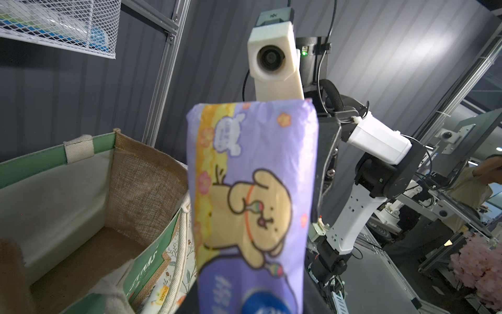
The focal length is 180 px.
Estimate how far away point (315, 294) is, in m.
0.064
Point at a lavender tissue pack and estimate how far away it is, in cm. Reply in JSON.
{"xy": [251, 143], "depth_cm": 5.3}
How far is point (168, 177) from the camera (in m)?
0.351
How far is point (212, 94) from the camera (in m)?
0.714
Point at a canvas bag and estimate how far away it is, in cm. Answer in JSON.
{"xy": [93, 195], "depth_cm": 32.2}
